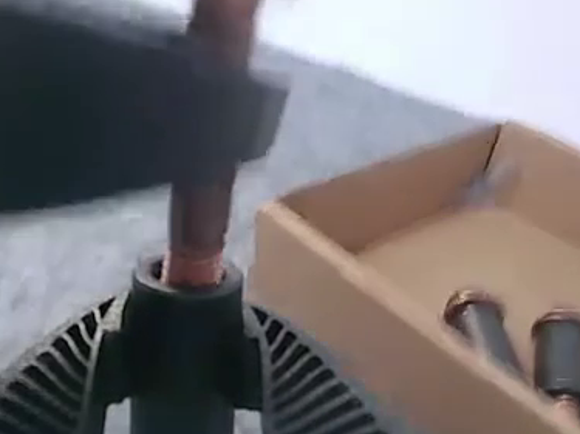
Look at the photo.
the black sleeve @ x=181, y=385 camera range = 12 centimetres
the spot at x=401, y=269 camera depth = 29 centimetres
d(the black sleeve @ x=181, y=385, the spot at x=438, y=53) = 38 centimetres
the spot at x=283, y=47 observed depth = 52 centimetres
